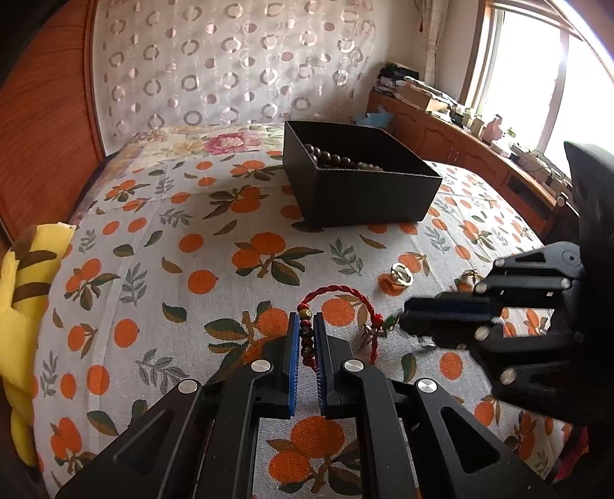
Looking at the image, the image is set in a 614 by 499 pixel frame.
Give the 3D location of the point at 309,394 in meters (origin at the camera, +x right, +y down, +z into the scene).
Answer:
(0.002, 0.071, 0.113)

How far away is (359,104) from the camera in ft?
6.00

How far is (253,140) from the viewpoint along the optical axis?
38.74 inches

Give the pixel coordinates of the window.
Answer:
(518,77)

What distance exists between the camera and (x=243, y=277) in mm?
158

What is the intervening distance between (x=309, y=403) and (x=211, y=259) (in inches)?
4.70

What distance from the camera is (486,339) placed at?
84 millimetres

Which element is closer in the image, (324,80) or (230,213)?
(230,213)

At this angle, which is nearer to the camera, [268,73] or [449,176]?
[449,176]

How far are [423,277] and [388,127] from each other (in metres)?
1.93

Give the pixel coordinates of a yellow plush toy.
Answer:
(23, 276)

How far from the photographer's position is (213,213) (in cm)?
19.8

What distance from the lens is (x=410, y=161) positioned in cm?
22.3

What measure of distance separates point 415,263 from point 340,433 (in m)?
0.15

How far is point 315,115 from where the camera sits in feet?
6.00

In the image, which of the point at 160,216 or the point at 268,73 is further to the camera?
the point at 268,73

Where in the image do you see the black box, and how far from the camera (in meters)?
(365, 192), 0.178 meters

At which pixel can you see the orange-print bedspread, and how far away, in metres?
(161, 269), 0.153 metres

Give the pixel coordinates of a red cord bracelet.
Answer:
(338, 289)

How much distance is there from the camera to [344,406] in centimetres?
6.5

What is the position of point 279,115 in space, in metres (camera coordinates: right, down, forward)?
(-0.236, -1.276, 1.772)

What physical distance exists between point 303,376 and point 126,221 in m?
0.21
